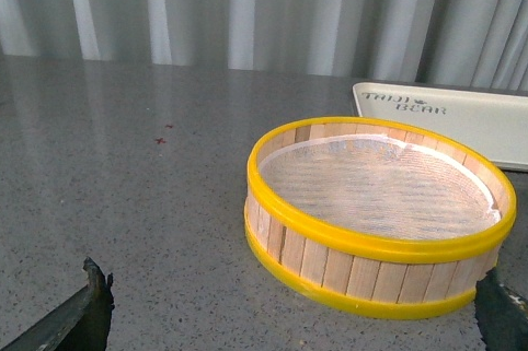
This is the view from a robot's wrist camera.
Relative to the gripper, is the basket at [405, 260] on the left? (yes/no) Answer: No
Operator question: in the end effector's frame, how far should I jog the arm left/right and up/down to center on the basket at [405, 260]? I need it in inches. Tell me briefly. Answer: Go 3.6 inches to the right and 4.1 inches down.
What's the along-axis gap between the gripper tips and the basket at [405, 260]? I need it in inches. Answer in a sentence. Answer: Depth-wise, along the approach, the basket at [405, 260] lies in front of the fingers by 5.8 inches.
